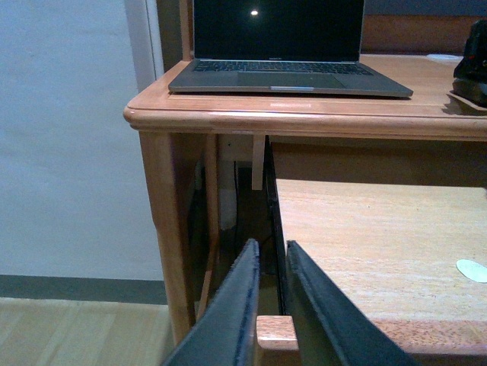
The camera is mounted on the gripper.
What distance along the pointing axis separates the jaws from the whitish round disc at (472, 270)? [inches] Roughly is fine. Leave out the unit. 4
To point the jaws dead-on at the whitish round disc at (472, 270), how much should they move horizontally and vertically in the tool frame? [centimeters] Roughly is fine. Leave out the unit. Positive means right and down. 18, 11
